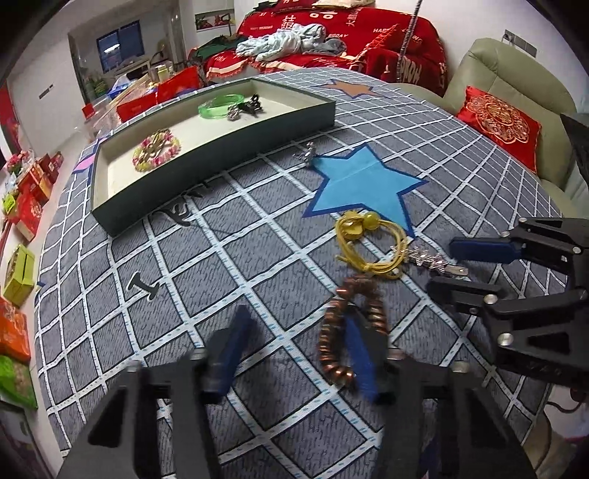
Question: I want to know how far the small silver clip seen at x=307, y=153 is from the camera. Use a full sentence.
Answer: Measured from the camera, the small silver clip seen at x=307, y=153 is 20.1 cm away.

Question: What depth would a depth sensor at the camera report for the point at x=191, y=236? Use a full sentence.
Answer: The estimated depth of the point at x=191, y=236 from the camera is 15.9 cm.

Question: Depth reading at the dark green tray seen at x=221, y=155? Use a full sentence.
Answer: The z-distance from the camera to the dark green tray seen at x=221, y=155 is 19.1 cm.

